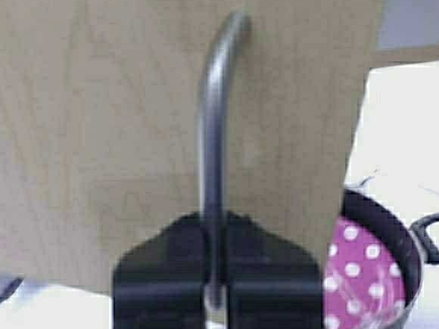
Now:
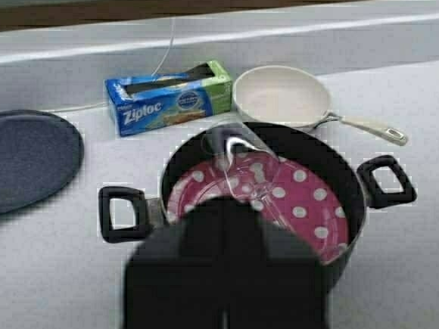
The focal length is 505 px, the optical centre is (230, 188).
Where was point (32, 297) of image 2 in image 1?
out of view
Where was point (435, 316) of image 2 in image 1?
out of view
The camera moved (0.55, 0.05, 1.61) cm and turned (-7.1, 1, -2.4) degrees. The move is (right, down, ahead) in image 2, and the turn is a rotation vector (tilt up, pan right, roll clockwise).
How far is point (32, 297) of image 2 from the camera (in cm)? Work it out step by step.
In image 1: out of view, so can't triangulate
Depth by eye ≈ 56.0 cm
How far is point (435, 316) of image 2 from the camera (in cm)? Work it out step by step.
In image 1: out of view, so can't triangulate
Depth by eye ≈ 58.0 cm
